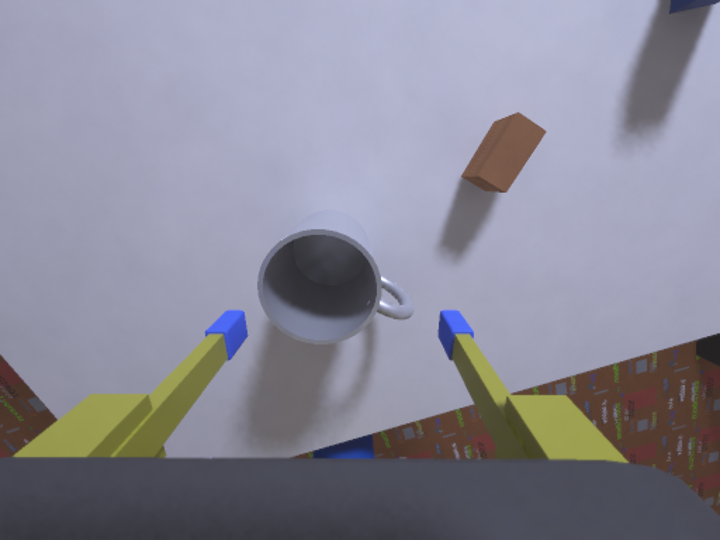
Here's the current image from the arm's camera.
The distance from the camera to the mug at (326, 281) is 26.2 cm.
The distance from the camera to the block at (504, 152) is 20.3 cm.
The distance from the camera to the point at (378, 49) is 21.1 cm.
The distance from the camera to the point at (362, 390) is 30.7 cm.
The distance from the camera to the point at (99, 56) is 20.5 cm.
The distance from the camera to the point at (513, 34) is 21.1 cm.
